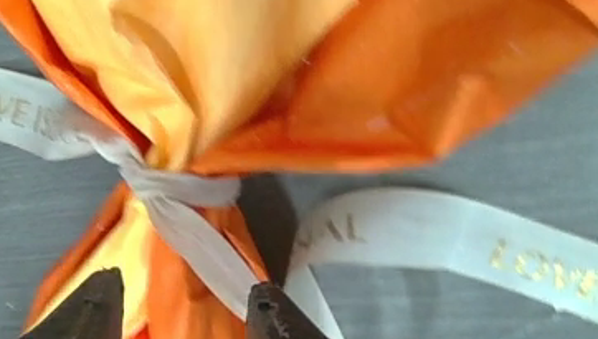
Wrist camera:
Query: Tell me how far into the scene point (481, 139) sits, measured from the camera.
Result: About 9.0 in from the camera.
Query: Tell me how far into the scene point (549, 263) sits, measured from the camera.
Result: About 9.3 in from the camera.
Query: Tell me how far into the scene point (531, 131) sits, measured from the camera.
Result: About 8.9 in from the camera.
Query: Tell me how far into the scene point (359, 129) sits, measured from the camera.
Result: About 6.8 in from the camera.
Query: Tell me how far into the scene point (242, 17) sits, measured from the camera.
Result: About 6.6 in from the camera.
Query: Tell me how far into the scene point (511, 156) sits, measured from the camera.
Result: About 9.1 in from the camera.
